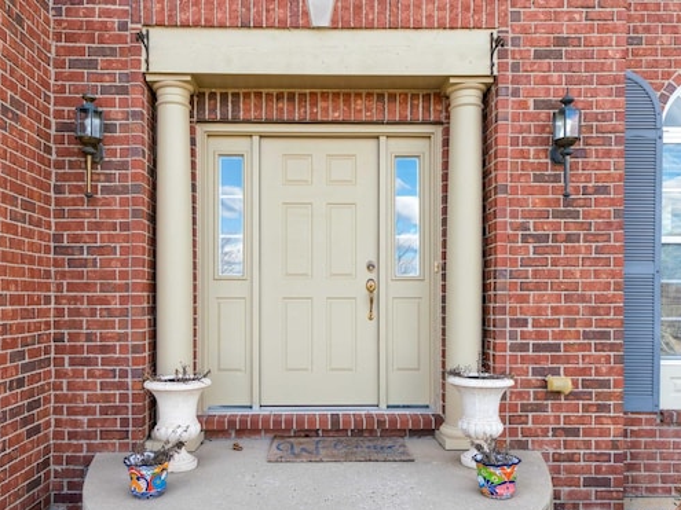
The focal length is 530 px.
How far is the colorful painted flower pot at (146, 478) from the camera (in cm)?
269.5
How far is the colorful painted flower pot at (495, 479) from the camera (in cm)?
269.3
